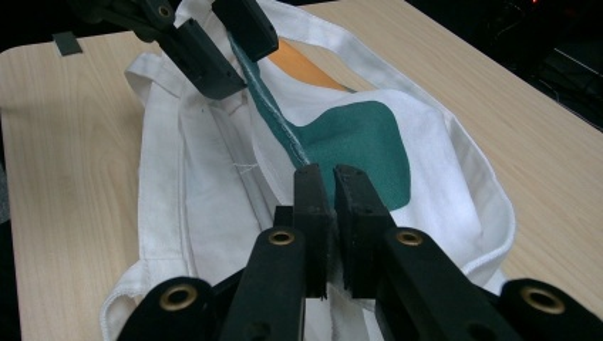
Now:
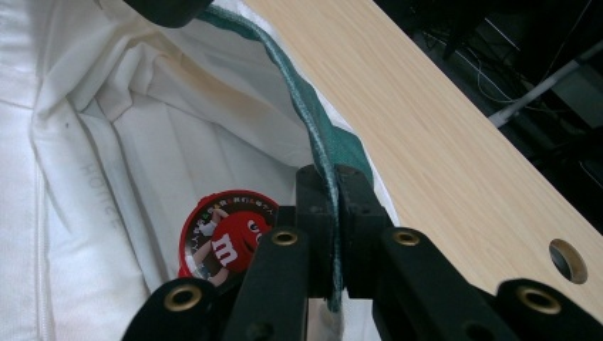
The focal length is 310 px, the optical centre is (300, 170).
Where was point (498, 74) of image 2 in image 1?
[581, 105]
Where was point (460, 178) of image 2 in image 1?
[556, 171]
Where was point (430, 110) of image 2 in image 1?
[512, 109]
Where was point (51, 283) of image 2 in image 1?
[189, 223]
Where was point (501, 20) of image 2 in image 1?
[577, 50]
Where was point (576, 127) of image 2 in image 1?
out of view
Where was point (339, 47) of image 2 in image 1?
[413, 59]
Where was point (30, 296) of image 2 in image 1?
[177, 228]
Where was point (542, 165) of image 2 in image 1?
out of view
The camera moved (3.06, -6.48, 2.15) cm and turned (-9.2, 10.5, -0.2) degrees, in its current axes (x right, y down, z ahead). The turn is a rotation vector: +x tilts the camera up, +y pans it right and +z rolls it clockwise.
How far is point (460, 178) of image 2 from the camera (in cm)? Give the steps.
In image 1: (556, 171)
Lens distortion: small
Without the rotation = (556, 171) rotated by (9.2, -10.5, 0.2) degrees = (474, 124)
Disparity in y = 124 − 178 = -54 px
Pixels from centre = 124 − 170 = -46 px
Depth = (focal length × move down − pixels from centre × move ahead) ÷ disparity = (310 × (-6.48) − (-46) × 2.15) ÷ (-54) = (-2008.8 − (-98.9)) ÷ (-54) = -1909.9 ÷ (-54) = 35.4 cm
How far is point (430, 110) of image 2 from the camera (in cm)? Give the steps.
In image 1: (512, 109)
Lens distortion: small
Without the rotation = (512, 109) rotated by (9.2, -10.5, 0.2) degrees = (444, 65)
Disparity in y = 65 − 110 = -45 px
Pixels from centre = 65 − 170 = -105 px
Depth = (focal length × move down − pixels from centre × move ahead) ÷ disparity = (310 × (-6.48) − (-105) × 2.15) ÷ (-45) = (-2008.8 − (-225.75)) ÷ (-45) = -1783.05 ÷ (-45) = 39.6 cm
